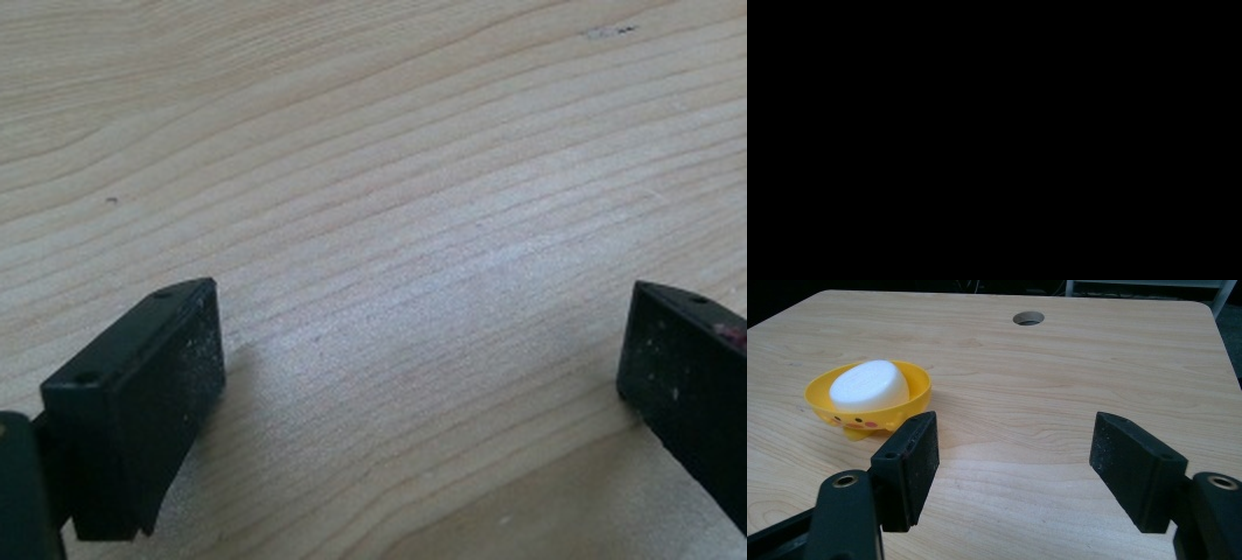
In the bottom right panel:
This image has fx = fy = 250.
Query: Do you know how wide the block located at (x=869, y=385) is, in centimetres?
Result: roughly 6.7 centimetres
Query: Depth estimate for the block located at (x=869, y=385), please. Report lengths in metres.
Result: roughly 0.220 metres
